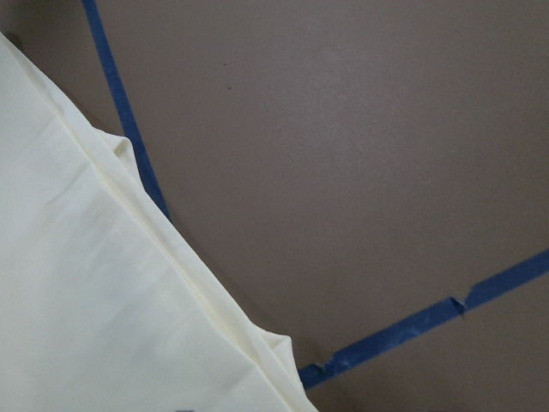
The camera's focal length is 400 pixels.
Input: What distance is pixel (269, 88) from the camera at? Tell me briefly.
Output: I'd say 270 millimeters.
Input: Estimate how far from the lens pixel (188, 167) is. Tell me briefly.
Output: 257 millimeters or so.
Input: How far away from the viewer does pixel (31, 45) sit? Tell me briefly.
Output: Roughly 321 millimeters.
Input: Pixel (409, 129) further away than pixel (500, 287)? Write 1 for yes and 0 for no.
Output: 1
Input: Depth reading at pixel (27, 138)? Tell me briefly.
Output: I'd estimate 283 millimeters.
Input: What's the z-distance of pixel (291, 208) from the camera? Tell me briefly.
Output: Approximately 236 millimeters.
